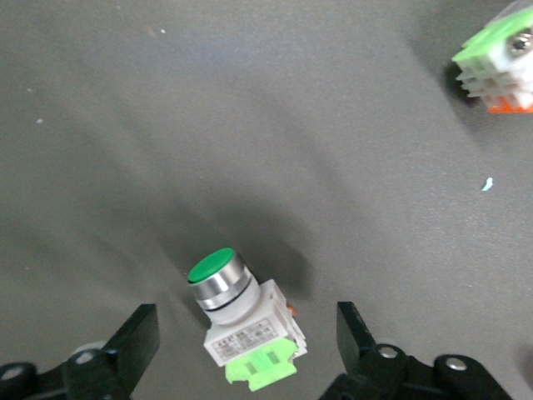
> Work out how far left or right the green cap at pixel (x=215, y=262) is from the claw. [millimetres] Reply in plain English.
The TCP must translate sideways to align with the green cap at pixel (x=215, y=262), by 14mm to the left.
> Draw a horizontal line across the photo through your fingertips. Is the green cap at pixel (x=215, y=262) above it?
Yes.
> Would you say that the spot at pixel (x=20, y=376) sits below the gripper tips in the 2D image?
Yes.
